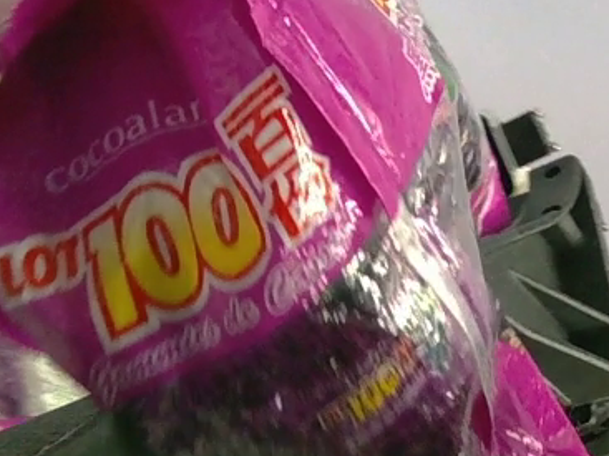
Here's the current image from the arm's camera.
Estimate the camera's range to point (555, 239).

0.237m

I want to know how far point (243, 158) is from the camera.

0.092m

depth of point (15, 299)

0.103m

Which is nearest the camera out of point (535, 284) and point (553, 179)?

Point (535, 284)

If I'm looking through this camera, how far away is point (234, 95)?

0.092m

